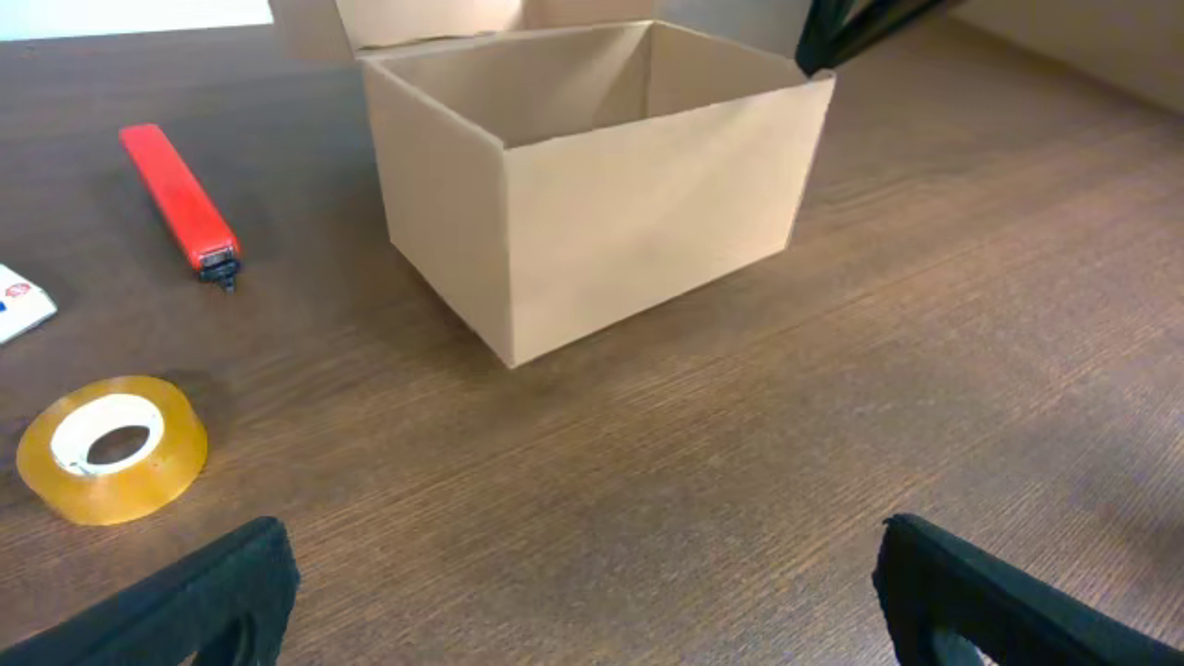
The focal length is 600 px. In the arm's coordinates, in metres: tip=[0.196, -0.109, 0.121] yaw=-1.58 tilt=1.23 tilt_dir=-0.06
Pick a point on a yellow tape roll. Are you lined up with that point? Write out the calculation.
Yellow tape roll: pixel (111, 450)
Where the gripper would land if lowered straight down: below the picture
Offset right in the picture ≈ -0.173 m
Offset up in the picture ≈ 0.087 m
Picture right, in the arm's axes = (cos(yaw), sin(yaw)) = (cos(-1.58), sin(-1.58)) = (-0.009, -1.000)
Picture up, in the arm's axes = (-sin(yaw), cos(yaw)) = (1.000, -0.009)
Move = offset right × picture right + offset up × picture up = -0.173 × (-0.009, -1.000) + 0.087 × (1.000, -0.009) = (0.089, 0.172) m
New position = tip + move = (0.196, -0.109) + (0.089, 0.172) = (0.285, 0.063) m
Length of the move = √(0.089² + 0.172²) = 0.194 m
Lined up (within 0.02 m)? 0.194 ≥ 0.02, so no
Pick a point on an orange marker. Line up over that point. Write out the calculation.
Orange marker: pixel (178, 198)
Where the gripper would land if lowered straight down: below the picture
Offset right in the picture ≈ -0.192 m
Offset up in the picture ≈ 0.207 m
Picture right, in the arm's axes = (cos(yaw), sin(yaw)) = (cos(-1.58), sin(-1.58)) = (-0.009, -1.000)
Picture up, in the arm's axes = (-sin(yaw), cos(yaw)) = (1.000, -0.009)
Move = offset right × picture right + offset up × picture up = -0.192 × (-0.009, -1.000) + 0.207 × (1.000, -0.009) = (0.209, 0.190) m
New position = tip + move = (0.196, -0.109) + (0.209, 0.190) = (0.405, 0.081) m
Length of the move = √(0.209² + 0.190²) = 0.282 m
Lined up already (within 0.02 m)? 0.282 ≥ 0.02, so no
